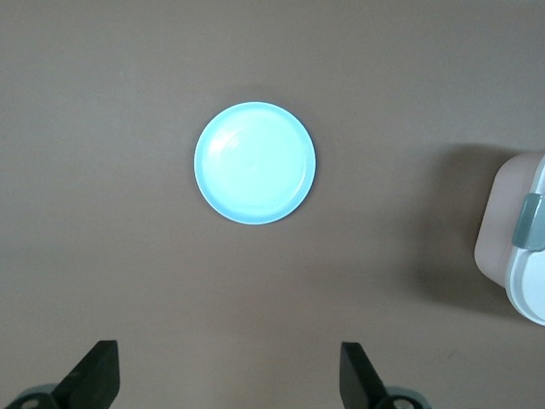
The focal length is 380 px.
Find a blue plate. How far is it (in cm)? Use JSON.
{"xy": [255, 162], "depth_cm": 58.7}
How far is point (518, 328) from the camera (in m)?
0.60
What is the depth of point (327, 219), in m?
0.60
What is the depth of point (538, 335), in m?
0.60
